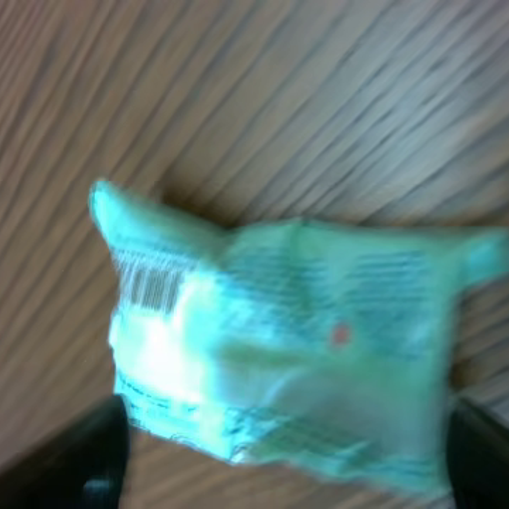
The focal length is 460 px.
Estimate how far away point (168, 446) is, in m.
0.191
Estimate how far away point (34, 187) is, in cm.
18.7
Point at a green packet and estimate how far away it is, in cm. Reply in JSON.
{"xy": [284, 317], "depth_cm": 12.4}
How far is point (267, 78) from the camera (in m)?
0.141
